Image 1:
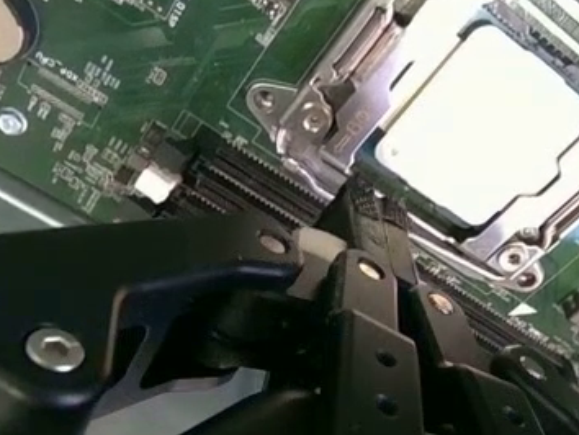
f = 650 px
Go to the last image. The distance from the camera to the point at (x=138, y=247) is 9.4 cm.
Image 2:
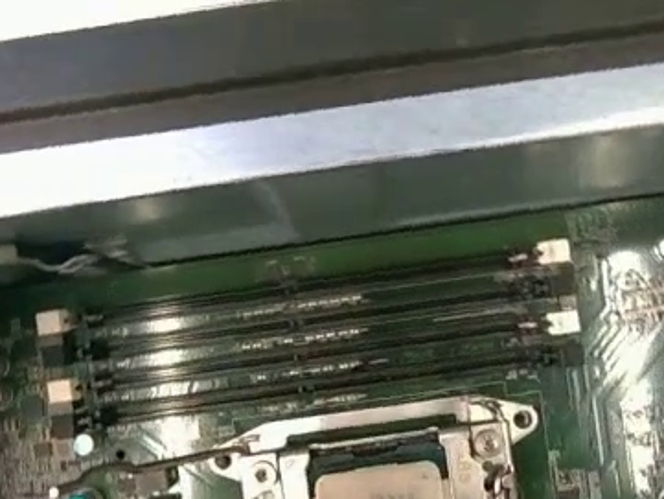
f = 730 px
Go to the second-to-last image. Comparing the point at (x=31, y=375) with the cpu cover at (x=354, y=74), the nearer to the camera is the point at (x=31, y=375).
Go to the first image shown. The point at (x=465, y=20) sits 14.8 cm from the camera.
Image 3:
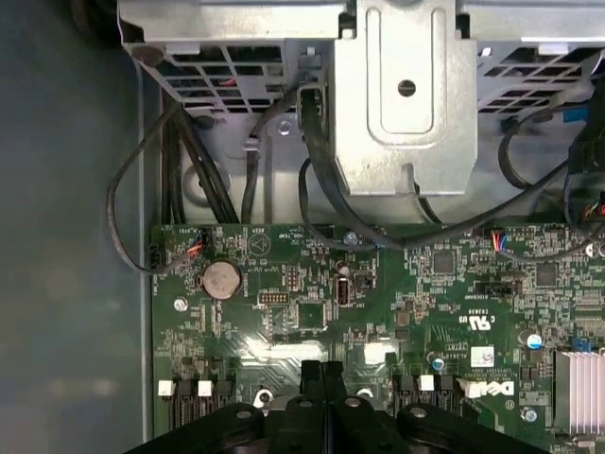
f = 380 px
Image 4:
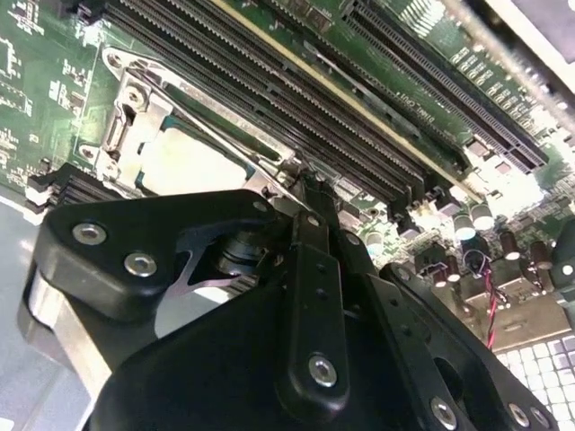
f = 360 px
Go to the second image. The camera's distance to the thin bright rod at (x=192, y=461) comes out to 22.2 cm.
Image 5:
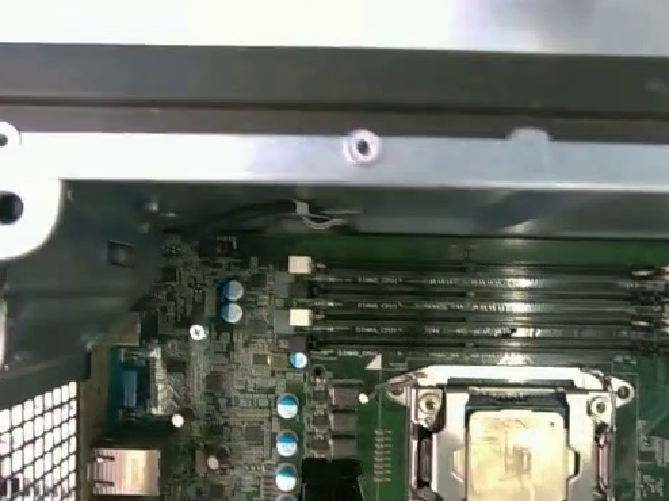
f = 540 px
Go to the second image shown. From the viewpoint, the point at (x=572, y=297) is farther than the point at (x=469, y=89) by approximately 13.4 cm.
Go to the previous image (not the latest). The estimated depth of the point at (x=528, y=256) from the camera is 16.6 cm.
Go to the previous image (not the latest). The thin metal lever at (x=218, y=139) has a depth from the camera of 14.7 cm.
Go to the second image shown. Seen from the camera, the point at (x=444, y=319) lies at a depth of 22.4 cm.
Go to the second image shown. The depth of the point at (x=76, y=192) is 8.1 cm.
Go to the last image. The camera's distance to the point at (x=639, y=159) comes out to 7.8 cm.
